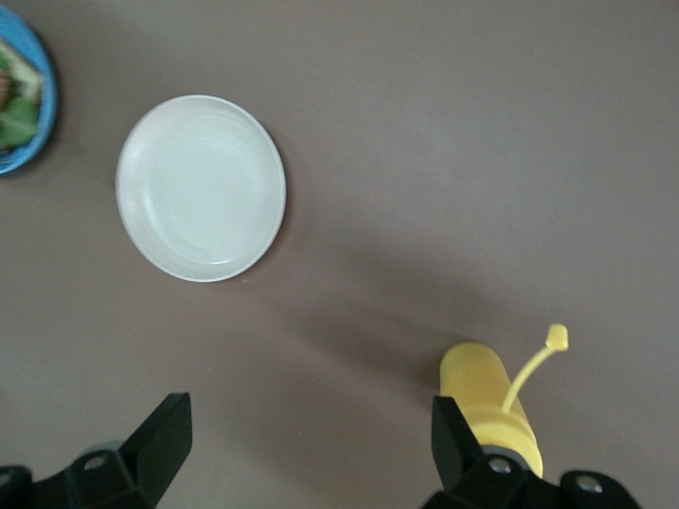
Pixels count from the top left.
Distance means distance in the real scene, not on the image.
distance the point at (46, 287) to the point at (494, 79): 58.7 cm.
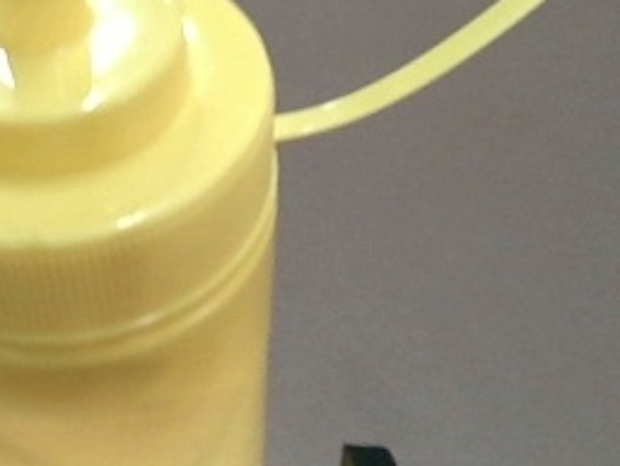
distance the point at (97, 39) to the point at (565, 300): 22.7 cm.
